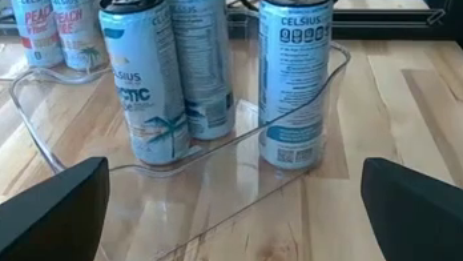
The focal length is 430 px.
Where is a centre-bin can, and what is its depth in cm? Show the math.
Position in the image: (294, 72)
Endpoints: (260, 76), (327, 76)
Size in pixels = 327 - 260 = 67 px
Actual size ≈ 5.5 cm
Distance from the camera = focal length × actual size / size in pixels = 430 × 5.5 / 67 = 35.3 cm
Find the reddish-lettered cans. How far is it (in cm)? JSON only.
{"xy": [59, 4], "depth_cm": 54.8}
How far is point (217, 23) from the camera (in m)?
0.371
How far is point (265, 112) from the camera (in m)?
0.380
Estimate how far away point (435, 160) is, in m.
0.404
